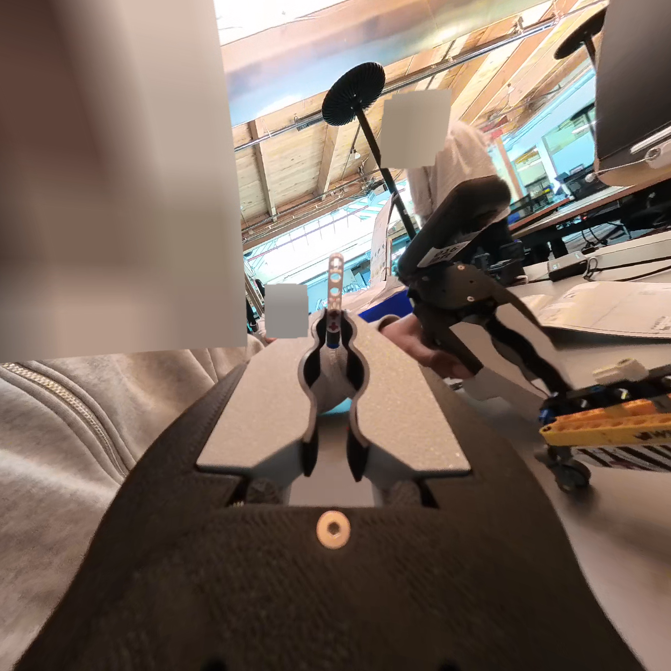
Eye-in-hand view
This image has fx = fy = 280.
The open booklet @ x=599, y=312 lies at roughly 29.6 cm from the camera.
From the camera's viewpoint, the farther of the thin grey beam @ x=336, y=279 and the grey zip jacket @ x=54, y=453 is the grey zip jacket.
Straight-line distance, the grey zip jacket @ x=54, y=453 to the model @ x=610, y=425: 30.1 cm.
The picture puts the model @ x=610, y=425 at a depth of 12.5 cm.
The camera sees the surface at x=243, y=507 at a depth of 5.4 cm.
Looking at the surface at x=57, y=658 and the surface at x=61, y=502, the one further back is the surface at x=61, y=502.
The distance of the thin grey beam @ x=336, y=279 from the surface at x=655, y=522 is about 17.8 cm.
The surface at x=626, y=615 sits 10.2 cm from the camera.
